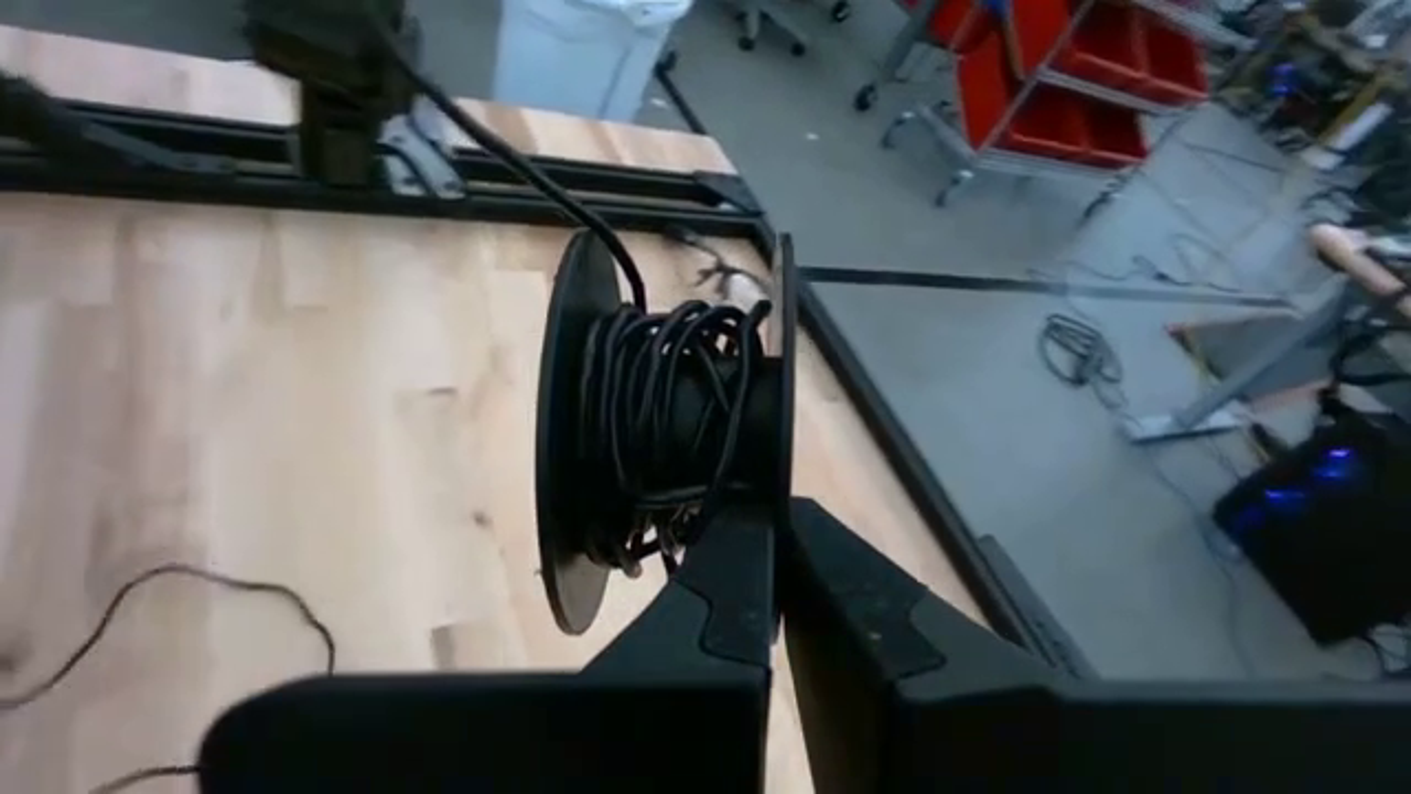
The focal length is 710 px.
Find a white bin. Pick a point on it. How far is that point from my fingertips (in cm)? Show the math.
Where the fingertips would meet: pixel (778, 521), depth ≈ 10.9 cm
White bin: pixel (580, 45), depth ≈ 157.4 cm
Ahead = object depth - fingertip depth = 157.4 - 10.9 = 146.5 cm
Right of the fingertips ≈ -29.5 cm
Down from the fingertips ≈ -80.7 cm
Total distance = √(ahead² + right² + down²) = √(146.5² + (-29.5)² + (-80.7)²) = 169.8 cm
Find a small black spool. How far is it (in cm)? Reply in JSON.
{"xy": [580, 503], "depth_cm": 12.4}
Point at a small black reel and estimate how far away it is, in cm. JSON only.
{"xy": [664, 433], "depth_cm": 12.3}
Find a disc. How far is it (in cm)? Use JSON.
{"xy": [585, 298], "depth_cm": 13.1}
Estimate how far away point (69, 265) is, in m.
0.406
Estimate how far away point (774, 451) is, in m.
0.113
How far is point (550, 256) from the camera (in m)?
0.575
